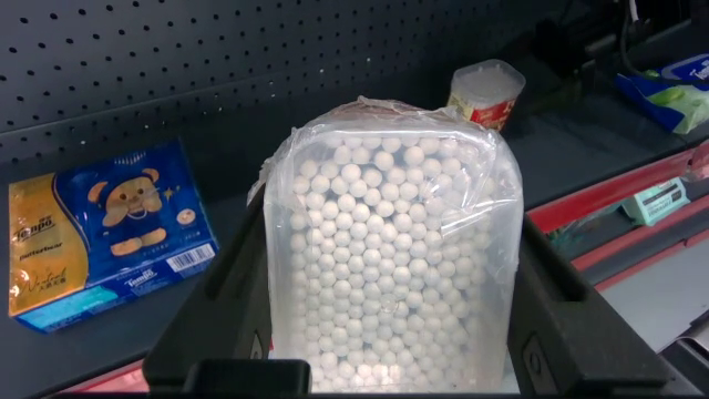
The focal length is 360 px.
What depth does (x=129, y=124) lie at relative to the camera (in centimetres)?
47.7

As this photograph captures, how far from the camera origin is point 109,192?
1.176 feet

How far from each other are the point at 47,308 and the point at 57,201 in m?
0.11

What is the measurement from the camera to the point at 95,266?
0.31 m

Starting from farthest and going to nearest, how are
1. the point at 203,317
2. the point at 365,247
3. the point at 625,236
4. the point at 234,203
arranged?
the point at 625,236, the point at 234,203, the point at 365,247, the point at 203,317

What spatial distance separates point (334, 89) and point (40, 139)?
15.03 inches

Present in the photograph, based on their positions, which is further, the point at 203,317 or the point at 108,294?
the point at 108,294

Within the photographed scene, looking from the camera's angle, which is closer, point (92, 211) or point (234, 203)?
point (92, 211)

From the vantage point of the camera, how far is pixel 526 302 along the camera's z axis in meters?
0.10

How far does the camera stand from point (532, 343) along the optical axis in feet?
0.31

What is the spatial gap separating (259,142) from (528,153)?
0.36 meters

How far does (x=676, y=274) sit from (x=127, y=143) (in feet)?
6.14

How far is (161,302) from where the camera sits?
349mm

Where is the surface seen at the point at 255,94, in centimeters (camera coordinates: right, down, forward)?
(-13.8, -15.7, 51.5)

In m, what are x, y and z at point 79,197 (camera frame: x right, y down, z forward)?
(-0.266, -0.008, 0.354)

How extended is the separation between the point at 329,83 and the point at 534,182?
32.0cm

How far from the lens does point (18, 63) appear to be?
15.04 inches

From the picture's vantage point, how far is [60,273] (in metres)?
0.31

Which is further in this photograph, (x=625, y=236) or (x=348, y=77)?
(x=625, y=236)

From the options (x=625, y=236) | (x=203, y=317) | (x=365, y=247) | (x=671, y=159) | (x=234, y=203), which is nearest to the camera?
(x=203, y=317)

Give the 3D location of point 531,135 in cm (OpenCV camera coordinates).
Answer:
(25.3, -10.0, 51.9)

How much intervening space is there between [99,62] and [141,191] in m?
0.17

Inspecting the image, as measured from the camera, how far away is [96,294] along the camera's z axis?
12.47 inches
